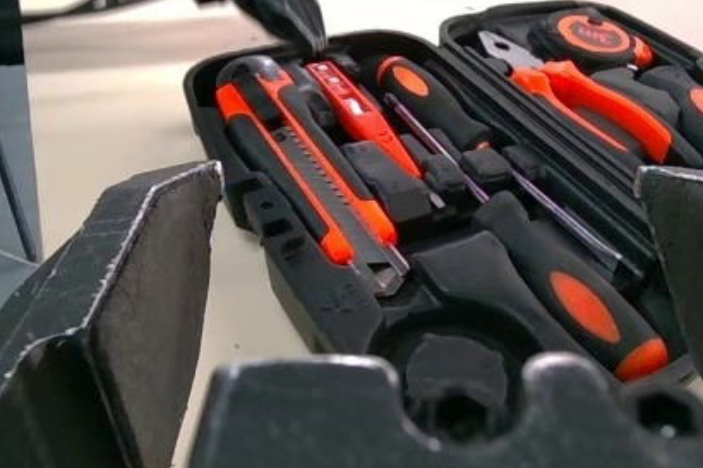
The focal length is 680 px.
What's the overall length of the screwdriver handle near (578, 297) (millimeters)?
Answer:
It's 90 millimetres long.
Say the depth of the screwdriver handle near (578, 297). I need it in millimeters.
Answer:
About 239 millimetres from the camera.
